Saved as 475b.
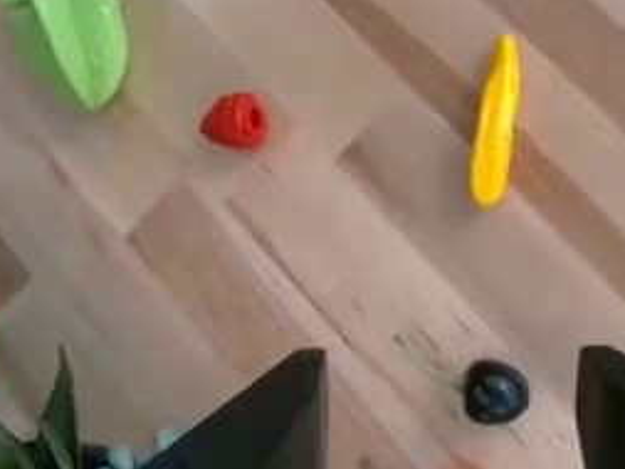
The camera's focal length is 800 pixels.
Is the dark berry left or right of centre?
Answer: Right
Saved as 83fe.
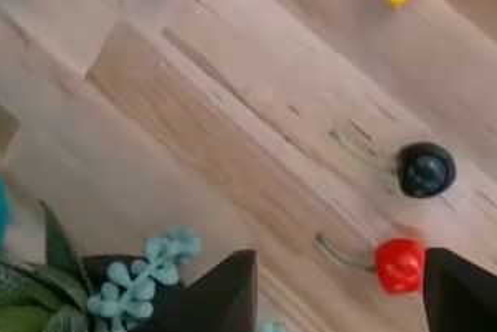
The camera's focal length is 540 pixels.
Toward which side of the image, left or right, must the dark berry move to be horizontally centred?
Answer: Left
